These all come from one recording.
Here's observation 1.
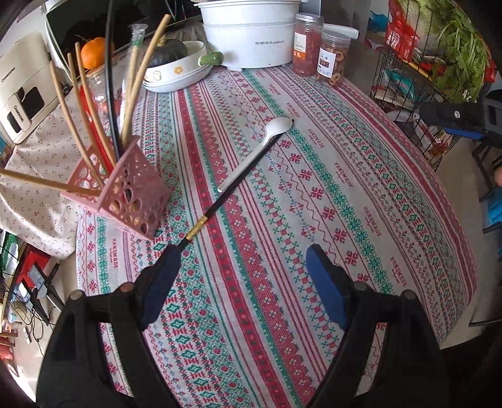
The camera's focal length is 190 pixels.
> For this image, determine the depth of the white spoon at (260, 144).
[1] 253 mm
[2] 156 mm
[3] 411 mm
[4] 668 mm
[1] 253 mm
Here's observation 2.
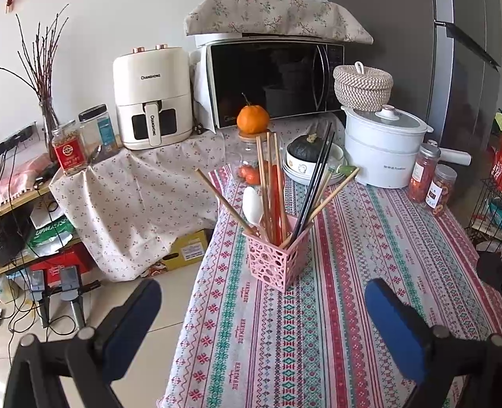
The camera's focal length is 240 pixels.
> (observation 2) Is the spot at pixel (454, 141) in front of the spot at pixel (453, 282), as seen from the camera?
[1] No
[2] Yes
[1] No
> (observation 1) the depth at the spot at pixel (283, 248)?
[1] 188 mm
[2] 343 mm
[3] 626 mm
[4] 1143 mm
[1] 188 mm
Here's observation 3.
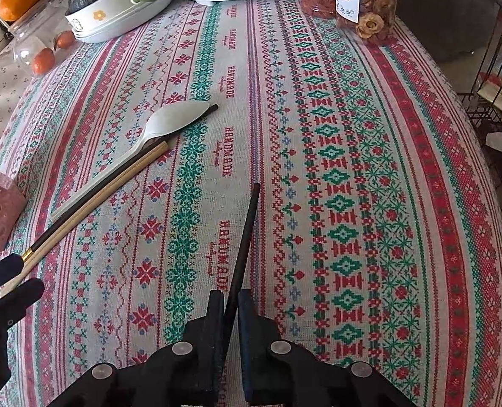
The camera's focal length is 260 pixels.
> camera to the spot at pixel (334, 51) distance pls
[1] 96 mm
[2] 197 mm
[2] 197 mm
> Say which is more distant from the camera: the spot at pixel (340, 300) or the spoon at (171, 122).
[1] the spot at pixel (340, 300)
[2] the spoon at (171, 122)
[2] the spoon at (171, 122)
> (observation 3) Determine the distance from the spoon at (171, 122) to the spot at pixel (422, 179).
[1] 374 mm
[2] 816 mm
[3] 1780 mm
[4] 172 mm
[4] 172 mm
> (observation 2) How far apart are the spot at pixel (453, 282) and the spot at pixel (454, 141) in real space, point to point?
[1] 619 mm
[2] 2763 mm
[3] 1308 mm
[1] 619 mm
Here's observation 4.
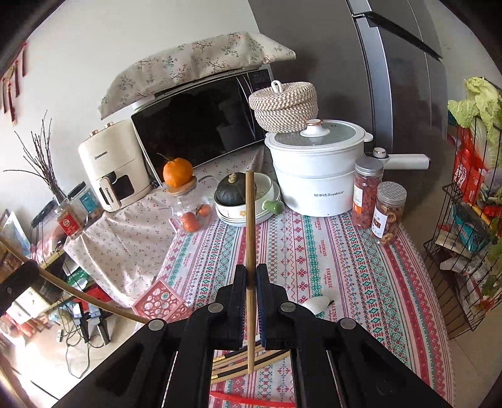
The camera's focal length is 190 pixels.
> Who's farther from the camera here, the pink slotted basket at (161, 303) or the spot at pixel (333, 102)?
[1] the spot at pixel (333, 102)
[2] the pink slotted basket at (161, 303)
[1] the spot at pixel (333, 102)
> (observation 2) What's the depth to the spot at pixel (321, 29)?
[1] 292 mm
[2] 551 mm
[2] 551 mm
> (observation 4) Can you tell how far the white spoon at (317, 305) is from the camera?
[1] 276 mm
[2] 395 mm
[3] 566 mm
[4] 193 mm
[1] 276 mm
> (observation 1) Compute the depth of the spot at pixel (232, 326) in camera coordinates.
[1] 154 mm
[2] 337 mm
[1] 154 mm
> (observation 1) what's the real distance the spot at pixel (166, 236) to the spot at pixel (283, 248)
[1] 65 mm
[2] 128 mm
[2] 128 mm
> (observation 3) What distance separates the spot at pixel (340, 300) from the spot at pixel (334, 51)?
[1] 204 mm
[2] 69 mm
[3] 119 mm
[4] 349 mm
[1] 204 mm
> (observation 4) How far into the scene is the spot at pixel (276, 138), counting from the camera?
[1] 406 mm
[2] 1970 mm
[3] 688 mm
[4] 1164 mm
[1] 406 mm
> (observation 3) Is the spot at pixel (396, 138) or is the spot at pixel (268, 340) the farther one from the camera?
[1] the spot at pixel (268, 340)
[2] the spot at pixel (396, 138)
[2] the spot at pixel (396, 138)
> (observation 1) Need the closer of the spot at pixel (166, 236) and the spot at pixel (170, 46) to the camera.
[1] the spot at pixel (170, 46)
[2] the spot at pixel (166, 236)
[2] the spot at pixel (166, 236)
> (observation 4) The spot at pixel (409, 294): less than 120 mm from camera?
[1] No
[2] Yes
[1] No
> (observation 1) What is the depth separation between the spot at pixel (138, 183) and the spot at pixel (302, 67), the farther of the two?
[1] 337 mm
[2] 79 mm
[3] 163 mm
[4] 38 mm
[3] 163 mm
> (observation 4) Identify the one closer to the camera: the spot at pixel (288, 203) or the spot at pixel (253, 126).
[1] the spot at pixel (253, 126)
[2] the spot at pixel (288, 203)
[2] the spot at pixel (288, 203)
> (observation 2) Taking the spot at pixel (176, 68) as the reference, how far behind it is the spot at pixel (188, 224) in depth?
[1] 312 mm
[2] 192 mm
[2] 192 mm
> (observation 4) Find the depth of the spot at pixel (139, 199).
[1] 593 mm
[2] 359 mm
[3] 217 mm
[1] 593 mm
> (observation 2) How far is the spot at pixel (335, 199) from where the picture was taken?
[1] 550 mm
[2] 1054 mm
[1] 550 mm
